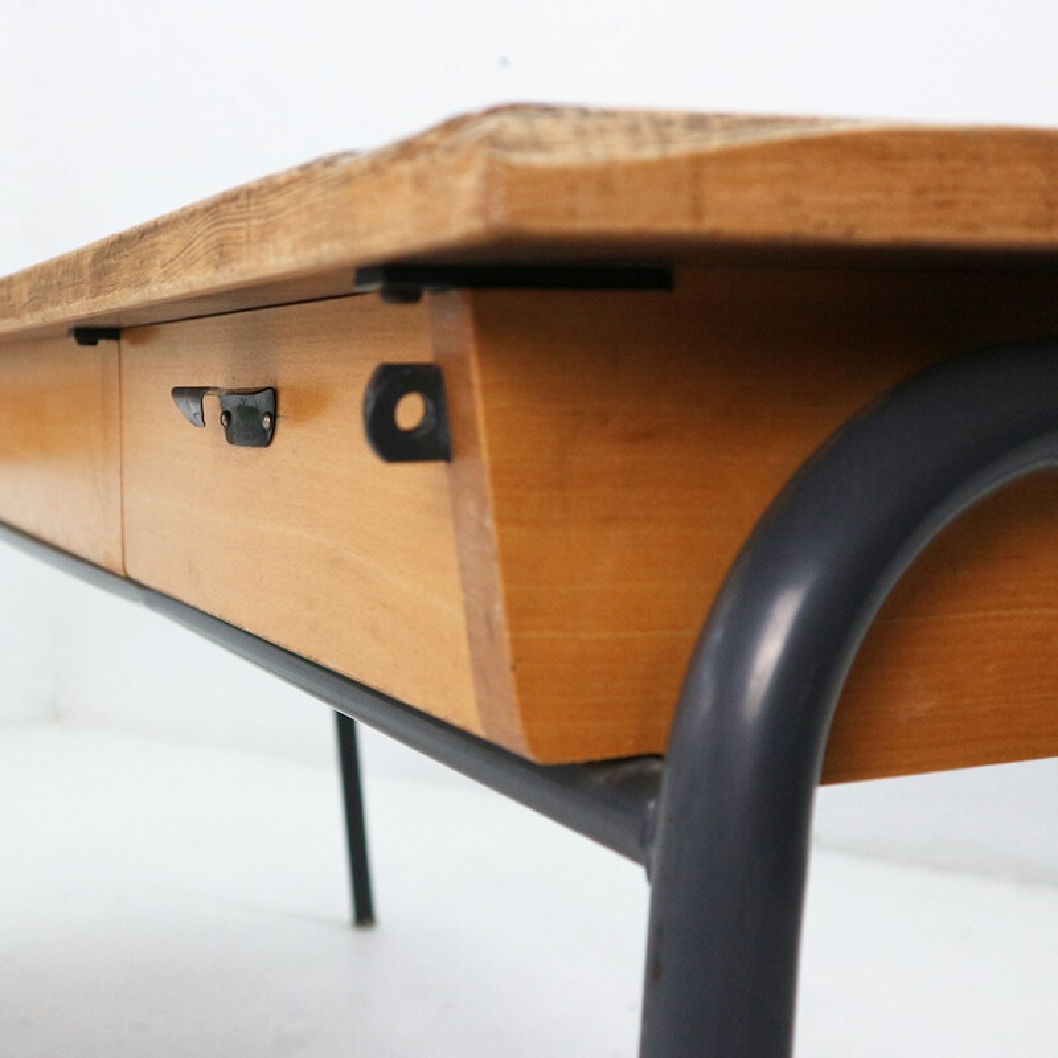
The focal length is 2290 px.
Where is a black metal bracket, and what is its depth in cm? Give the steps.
Pixel: (505, 278)
Edges: (355, 281), (669, 275)
Span in pixels = √((669 − 355)² + (281 − 275)²) = 314 px
Physical span ≈ 8.9 cm
Distance = focal length × physical span ÷ span in pixels = 2290 × 8.9 ÷ 314 = 64.9 cm
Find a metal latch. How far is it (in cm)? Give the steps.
Pixel: (234, 413)
Edges: (172, 394), (274, 425)
Span in pixels = √((274 − 172)² + (425 − 394)²) = 107 px
Physical span ≈ 4.1 cm
Distance = focal length × physical span ÷ span in pixels = 2290 × 4.1 ÷ 107 = 87.7 cm
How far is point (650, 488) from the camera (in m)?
0.668
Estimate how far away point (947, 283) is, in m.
0.692
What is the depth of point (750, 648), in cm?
63.4
